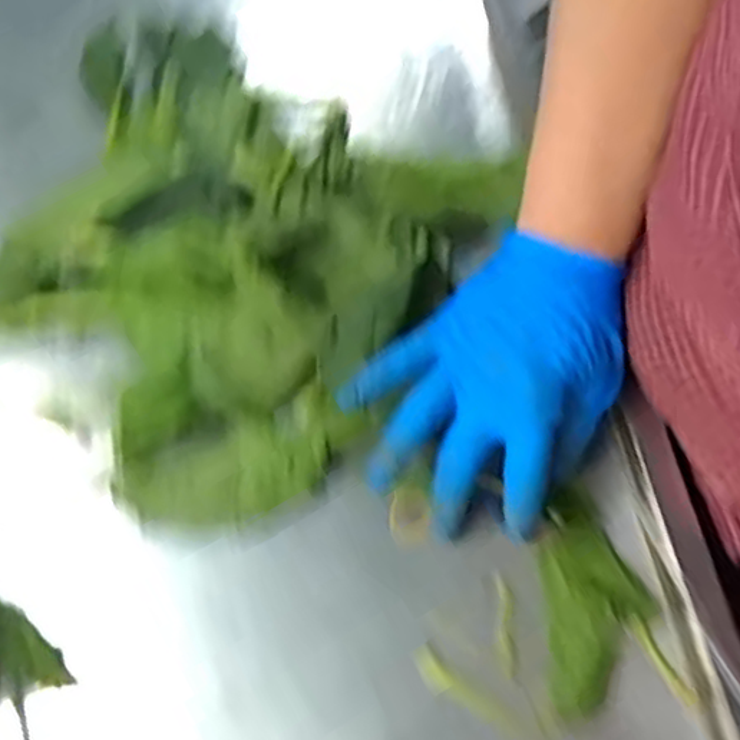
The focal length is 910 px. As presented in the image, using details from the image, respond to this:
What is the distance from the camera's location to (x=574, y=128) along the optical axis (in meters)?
0.439

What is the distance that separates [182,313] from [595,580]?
26.9 cm

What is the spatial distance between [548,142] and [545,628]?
246 millimetres

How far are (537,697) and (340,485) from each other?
16.4 cm

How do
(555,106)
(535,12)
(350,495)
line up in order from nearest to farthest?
(555,106) → (350,495) → (535,12)

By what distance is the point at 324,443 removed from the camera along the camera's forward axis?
507mm

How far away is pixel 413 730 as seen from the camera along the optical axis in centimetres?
46.1

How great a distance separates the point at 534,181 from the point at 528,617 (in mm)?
224

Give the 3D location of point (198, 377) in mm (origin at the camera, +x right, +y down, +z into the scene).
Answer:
(-97, 5, 526)

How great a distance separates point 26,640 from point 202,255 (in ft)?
0.756

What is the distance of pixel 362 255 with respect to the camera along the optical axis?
52.8 cm

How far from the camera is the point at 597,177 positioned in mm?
442

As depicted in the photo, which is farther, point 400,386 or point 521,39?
point 521,39

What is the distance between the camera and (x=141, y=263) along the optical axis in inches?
21.07

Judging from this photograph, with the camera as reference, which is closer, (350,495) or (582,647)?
(582,647)

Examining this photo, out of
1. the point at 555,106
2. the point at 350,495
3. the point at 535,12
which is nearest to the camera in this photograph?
the point at 555,106

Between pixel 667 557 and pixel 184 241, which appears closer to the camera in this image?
pixel 667 557

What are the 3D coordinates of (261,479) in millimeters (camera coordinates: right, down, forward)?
(-59, 60, 501)

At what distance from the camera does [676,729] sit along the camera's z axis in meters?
0.457

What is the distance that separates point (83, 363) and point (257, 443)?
120 millimetres

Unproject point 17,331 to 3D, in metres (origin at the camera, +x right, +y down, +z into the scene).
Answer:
(-0.215, -0.023, 0.573)

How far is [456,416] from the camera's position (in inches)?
18.33

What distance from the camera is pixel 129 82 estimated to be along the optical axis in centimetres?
64.4
